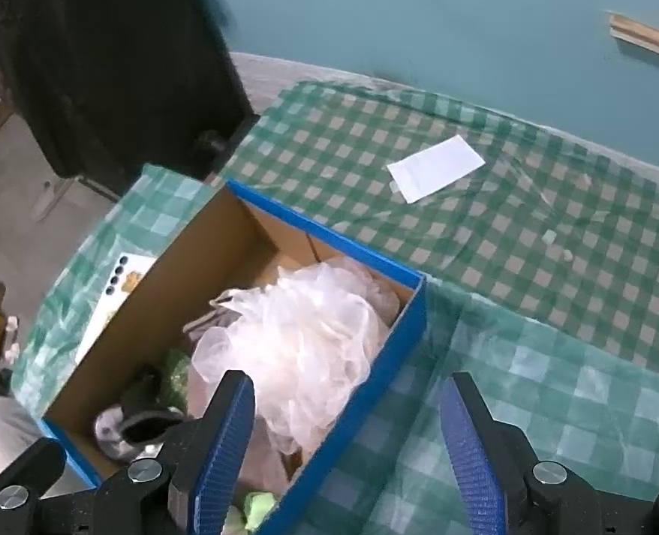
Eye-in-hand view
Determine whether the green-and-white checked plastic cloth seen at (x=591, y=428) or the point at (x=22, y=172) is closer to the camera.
The green-and-white checked plastic cloth seen at (x=591, y=428)
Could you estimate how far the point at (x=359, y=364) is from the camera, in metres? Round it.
0.32 m
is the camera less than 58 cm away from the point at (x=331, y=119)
Nope
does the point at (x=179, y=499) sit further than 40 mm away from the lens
Yep
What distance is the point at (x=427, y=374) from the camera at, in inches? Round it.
17 in
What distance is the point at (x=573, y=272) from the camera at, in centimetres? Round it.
79 cm
